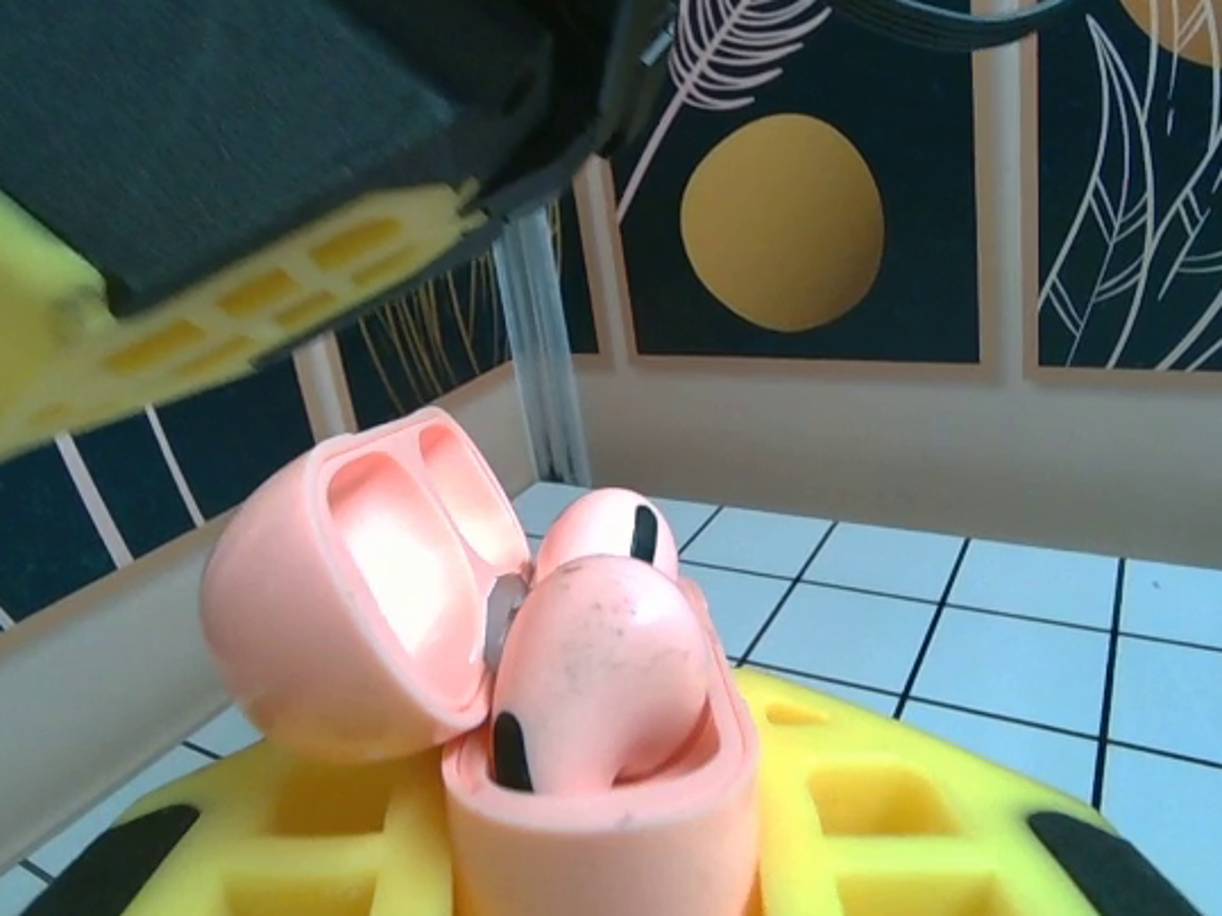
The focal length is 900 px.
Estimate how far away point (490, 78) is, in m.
0.083
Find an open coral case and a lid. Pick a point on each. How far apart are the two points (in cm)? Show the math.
Open coral case: at (601, 833), depth: about 5.3 cm
Lid: at (334, 583), depth: about 6.0 cm
Gap across the image: about 2.2 cm
Depth gap = 6.0 - 5.3 = 0.7 cm
Total distance = sqrt(gap across the image^2 + depth gap^2) = sqrt(2.2^2 + 0.7^2) = 2.3 cm
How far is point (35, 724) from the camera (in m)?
0.519
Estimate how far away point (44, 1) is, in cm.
7.6
